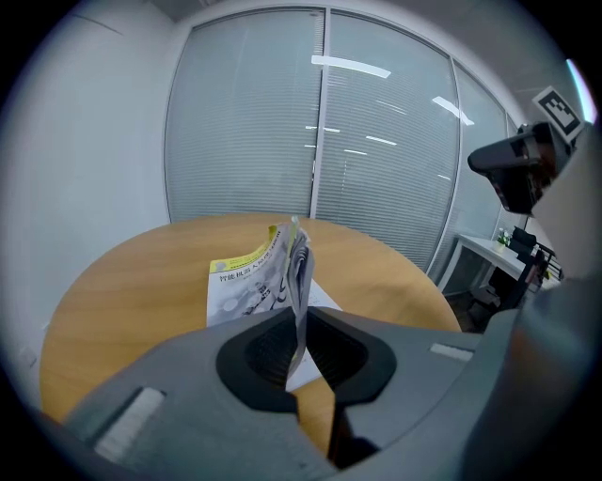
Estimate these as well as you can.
**Question:** how far away is the spot at x=250, y=277 from the camera in this shot
Tell me briefly.
**Answer:** Approximately 25.1 cm.

**Question:** Compute the depth of the spot at x=383, y=197 in camera coordinates. Tell me briefly.
**Answer:** Close to 81.7 cm.

**Question:** If I'm looking through this camera, how far away is the spot at x=243, y=273? Tell me briefly.
**Answer:** About 25.8 cm.

**Question:** need distance the spot at x=383, y=197 to the spot at x=250, y=277
Tell me briefly.
**Answer:** 91.1 cm

**Question:** If I'm looking through this camera, how far away is the spot at x=289, y=208? Tell me briefly.
**Answer:** Roughly 86.1 cm from the viewpoint.

**Question:** Kindly provide the distance between the spot at x=188, y=244 and the spot at x=266, y=116. Tell me briefly.
**Answer:** Just about 80.2 cm.

**Question:** What's the depth of the spot at x=266, y=116 in this frame? Tell me briefly.
**Answer:** 65.7 cm, roughly.

**Question:** Estimate the camera's range to the spot at x=376, y=305. Tell me briefly.
**Answer:** Approximately 21.6 cm.

